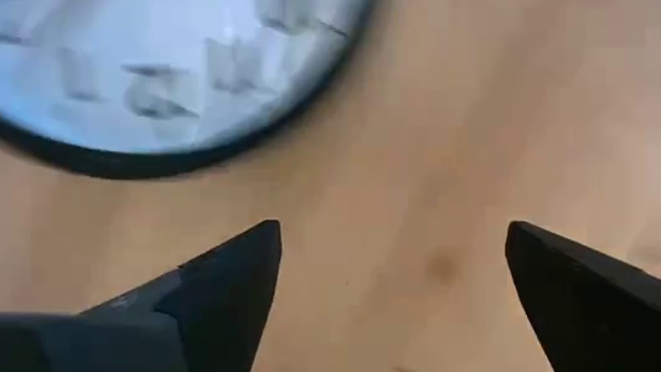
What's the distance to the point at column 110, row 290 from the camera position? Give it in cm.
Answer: Approx. 20.0 centimeters
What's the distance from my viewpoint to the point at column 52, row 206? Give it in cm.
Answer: Approx. 19.3 centimeters
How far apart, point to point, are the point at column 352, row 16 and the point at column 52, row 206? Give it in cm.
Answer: Approx. 16.4 centimeters
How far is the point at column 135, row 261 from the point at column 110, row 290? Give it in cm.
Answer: Approx. 1.9 centimeters
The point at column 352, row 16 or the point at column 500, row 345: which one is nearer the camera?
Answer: The point at column 352, row 16
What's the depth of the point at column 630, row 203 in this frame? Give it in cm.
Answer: Approx. 20.1 centimeters
